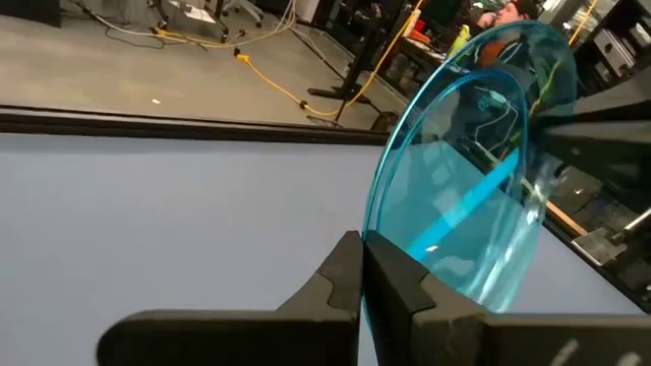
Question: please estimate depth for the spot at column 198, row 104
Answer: about 207 centimetres

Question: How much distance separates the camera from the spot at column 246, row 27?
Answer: about 368 centimetres

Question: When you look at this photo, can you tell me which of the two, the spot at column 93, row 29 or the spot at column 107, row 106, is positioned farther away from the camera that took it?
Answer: the spot at column 93, row 29

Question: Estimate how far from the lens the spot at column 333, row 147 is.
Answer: about 49 centimetres

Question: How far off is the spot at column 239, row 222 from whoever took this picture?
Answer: about 31 centimetres

